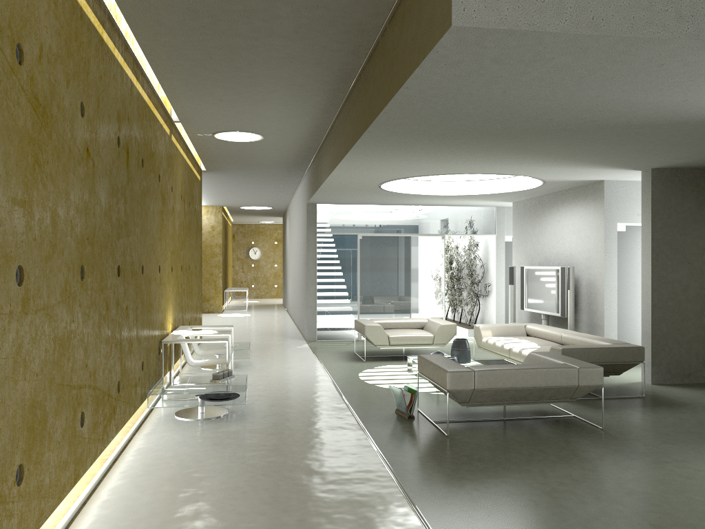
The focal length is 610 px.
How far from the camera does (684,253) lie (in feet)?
25.2

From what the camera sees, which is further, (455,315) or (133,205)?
(455,315)

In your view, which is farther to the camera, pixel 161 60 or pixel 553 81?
pixel 161 60

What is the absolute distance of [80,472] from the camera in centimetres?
370

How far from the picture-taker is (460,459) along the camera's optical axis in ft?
15.5

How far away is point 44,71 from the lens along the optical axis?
3.08m

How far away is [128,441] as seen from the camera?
204 inches

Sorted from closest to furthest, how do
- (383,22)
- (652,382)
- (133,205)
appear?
(383,22), (133,205), (652,382)

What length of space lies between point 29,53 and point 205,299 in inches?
638

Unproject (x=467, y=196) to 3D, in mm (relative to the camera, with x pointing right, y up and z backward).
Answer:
(2026, 1199, -10793)

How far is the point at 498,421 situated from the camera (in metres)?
5.85

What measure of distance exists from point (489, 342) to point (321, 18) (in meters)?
5.69

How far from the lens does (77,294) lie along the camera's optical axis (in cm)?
364

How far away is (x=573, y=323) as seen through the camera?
8.93 m

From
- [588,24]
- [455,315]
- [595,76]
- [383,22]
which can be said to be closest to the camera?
[588,24]

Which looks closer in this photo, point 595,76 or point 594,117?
point 595,76

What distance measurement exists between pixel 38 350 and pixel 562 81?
3486 mm

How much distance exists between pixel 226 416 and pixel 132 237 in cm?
201

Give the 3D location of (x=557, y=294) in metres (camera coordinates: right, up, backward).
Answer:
(3.20, -0.47, -9.55)

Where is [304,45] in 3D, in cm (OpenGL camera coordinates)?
(-39, 180, -503)

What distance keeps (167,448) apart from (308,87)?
12.1 feet

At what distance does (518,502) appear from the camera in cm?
385

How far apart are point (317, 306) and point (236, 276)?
15.2m
